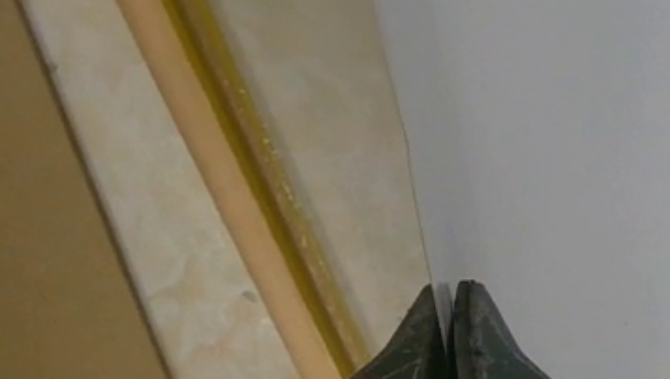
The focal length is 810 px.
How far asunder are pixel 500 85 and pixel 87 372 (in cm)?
20.7

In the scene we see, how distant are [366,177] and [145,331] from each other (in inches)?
4.44

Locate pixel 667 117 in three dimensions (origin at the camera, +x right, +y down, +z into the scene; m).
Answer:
(0.105, -0.023, 0.243)

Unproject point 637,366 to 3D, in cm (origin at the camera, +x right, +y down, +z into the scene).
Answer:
(10.4, 6.1, 26.5)

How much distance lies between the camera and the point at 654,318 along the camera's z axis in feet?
0.85

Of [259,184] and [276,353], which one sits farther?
[276,353]

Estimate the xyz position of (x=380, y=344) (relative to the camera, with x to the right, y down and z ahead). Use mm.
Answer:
(18, 58, 308)

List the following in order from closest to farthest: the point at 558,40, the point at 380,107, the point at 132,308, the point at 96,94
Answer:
the point at 558,40, the point at 380,107, the point at 96,94, the point at 132,308

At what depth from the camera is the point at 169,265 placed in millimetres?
323

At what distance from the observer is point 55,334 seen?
34.7cm

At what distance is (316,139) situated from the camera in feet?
0.95

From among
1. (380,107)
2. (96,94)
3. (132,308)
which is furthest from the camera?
(132,308)

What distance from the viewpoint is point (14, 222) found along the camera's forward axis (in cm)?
33.6

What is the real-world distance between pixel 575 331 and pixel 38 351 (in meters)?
0.22

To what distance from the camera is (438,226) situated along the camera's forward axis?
27.6cm

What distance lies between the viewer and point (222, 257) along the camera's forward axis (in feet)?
1.04

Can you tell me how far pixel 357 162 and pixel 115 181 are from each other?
3.65 inches

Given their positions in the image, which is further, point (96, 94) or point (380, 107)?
point (96, 94)

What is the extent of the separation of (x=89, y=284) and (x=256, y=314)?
0.220ft

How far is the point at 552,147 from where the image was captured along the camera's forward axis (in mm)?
255

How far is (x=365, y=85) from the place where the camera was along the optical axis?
0.28m

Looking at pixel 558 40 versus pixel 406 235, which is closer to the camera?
pixel 558 40

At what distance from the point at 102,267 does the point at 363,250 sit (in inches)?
4.09
